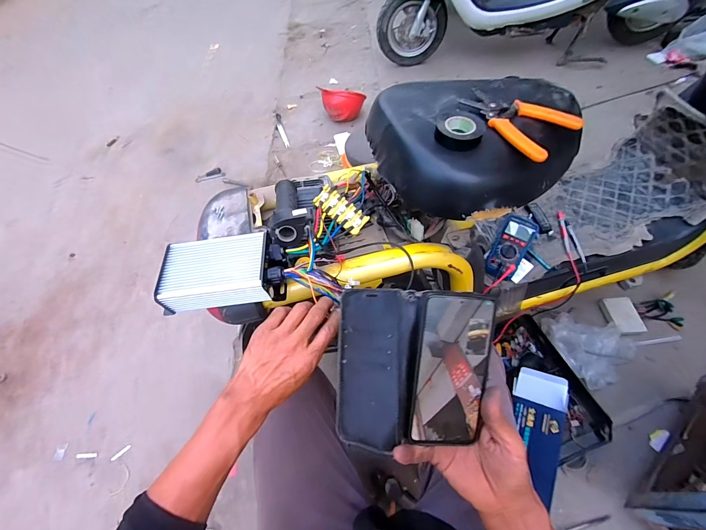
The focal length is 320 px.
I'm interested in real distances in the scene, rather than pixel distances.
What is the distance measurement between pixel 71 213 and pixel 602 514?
6.941 ft

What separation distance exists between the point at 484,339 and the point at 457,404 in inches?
2.95

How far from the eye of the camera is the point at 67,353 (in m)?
1.082

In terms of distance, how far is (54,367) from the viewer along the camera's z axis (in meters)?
1.056

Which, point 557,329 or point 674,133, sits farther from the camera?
point 557,329

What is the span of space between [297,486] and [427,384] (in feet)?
0.965

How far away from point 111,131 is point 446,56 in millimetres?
1850

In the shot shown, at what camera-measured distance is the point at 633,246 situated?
0.702m

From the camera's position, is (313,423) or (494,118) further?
(313,423)

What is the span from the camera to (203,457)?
34.0 centimetres

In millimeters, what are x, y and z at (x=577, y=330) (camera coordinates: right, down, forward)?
(630, 184, 892)

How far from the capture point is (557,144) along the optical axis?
432 mm

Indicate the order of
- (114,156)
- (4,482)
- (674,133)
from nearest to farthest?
(674,133) < (4,482) < (114,156)

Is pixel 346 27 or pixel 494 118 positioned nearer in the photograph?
pixel 494 118

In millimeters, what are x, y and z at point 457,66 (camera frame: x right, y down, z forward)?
(552, -1053, 1690)

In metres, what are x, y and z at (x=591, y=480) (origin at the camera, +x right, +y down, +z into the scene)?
(0.572, 0.516, 0.762)

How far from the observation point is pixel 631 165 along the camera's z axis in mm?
772

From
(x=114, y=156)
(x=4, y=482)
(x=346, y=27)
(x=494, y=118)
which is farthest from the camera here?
(x=346, y=27)

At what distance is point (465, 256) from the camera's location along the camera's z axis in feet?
1.807

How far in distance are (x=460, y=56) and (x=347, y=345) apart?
6.036 feet

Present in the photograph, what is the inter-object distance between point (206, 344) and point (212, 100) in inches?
57.29

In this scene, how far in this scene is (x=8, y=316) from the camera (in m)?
1.148

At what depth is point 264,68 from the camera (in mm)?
1950
